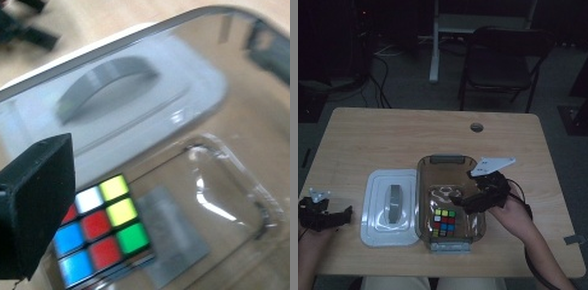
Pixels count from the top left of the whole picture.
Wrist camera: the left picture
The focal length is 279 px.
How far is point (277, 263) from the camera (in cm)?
21.9
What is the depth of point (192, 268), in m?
0.219
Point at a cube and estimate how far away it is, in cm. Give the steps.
Pixel: (100, 230)
Opposite edges: (56, 252), (138, 218)
Size in pixels = sqrt((138 - 56)^2 + (252 - 218)^2) = 89 px
Actual size ≈ 6.5 cm
Depth = focal length * actual size / size in pixels = 279 * 6.5 / 89 = 20.4 cm
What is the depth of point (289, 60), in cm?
18.1
